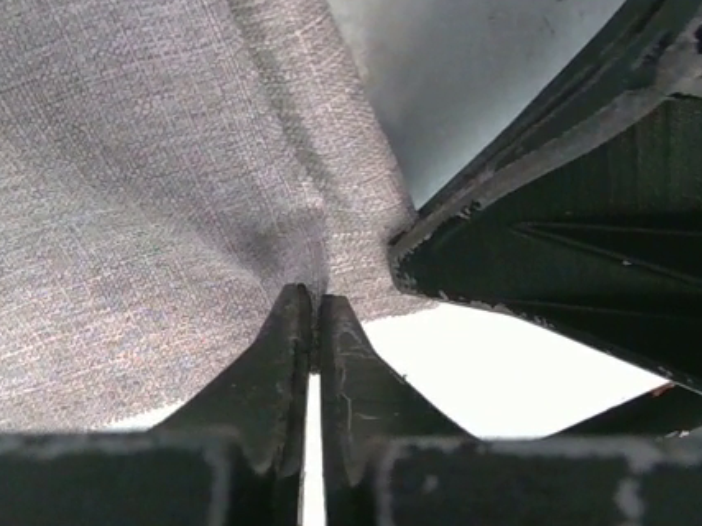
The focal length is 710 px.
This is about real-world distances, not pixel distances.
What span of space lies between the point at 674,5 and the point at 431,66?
0.206ft

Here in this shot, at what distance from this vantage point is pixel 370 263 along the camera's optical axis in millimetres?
164

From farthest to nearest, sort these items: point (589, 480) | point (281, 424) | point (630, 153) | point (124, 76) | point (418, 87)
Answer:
point (418, 87), point (124, 76), point (630, 153), point (281, 424), point (589, 480)

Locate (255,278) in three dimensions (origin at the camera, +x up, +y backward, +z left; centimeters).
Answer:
(-0.3, -16.3, 2.2)

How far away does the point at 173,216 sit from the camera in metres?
0.150

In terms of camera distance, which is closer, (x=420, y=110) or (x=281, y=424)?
(x=281, y=424)

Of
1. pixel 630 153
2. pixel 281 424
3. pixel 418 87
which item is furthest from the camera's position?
pixel 418 87

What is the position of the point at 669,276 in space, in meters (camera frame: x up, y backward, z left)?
(-0.002, -0.115, -0.051)

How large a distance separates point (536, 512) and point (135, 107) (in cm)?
12.1

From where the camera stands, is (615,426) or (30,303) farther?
(615,426)

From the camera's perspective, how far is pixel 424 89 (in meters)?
0.152

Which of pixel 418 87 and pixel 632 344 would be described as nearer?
pixel 632 344

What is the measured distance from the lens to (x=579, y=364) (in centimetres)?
22.2

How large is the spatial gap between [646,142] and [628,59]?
1.4 centimetres

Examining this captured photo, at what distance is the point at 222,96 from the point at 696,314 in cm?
9.6

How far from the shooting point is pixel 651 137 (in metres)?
0.106

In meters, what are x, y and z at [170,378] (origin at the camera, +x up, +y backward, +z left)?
(-0.028, -0.174, 0.045)

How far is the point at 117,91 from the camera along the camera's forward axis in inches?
5.19

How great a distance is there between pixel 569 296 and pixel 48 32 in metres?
0.109

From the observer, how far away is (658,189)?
113mm

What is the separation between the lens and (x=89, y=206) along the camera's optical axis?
0.145 metres

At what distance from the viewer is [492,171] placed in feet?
0.414

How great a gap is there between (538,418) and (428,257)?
0.110 metres
